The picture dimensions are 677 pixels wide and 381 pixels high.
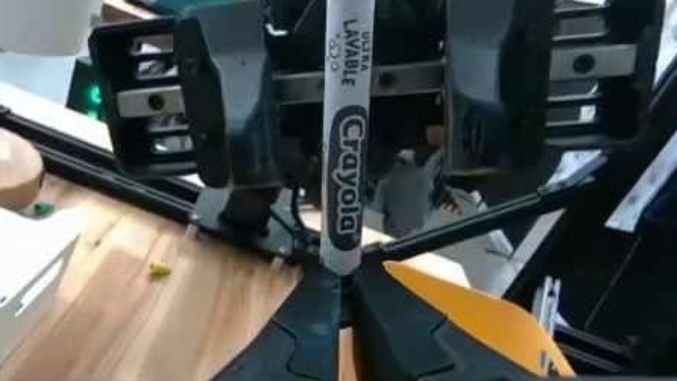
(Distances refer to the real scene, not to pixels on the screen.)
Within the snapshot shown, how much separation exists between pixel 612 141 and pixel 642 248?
237.2cm

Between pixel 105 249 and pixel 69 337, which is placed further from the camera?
pixel 105 249

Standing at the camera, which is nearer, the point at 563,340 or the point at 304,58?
the point at 304,58

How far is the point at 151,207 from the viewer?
56.8 cm

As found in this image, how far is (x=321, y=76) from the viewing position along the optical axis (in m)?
0.169

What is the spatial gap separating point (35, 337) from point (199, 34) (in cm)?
32.3

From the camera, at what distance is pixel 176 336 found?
1.380ft

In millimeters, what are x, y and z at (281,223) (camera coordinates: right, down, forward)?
(-73, 42, 613)

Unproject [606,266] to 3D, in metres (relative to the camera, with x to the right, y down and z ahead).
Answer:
(1.221, 0.349, 2.345)

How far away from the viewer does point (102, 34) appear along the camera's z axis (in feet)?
0.544

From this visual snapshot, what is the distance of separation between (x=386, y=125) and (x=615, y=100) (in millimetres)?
75

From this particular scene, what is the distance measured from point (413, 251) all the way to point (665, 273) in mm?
2006

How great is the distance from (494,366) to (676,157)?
2.475 metres

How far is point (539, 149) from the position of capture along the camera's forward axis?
0.506ft

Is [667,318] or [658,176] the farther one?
[658,176]

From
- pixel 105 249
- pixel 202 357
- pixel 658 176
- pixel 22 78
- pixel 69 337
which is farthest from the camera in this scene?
pixel 22 78

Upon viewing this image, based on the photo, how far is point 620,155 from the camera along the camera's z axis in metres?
0.554

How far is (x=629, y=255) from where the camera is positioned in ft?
7.355

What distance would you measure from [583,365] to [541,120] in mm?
635

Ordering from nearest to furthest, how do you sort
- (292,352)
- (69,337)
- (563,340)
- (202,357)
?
(292,352), (69,337), (202,357), (563,340)

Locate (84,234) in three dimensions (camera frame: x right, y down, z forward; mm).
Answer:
(-261, 45, 482)

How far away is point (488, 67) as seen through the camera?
0.134 m

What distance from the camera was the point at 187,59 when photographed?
152 mm
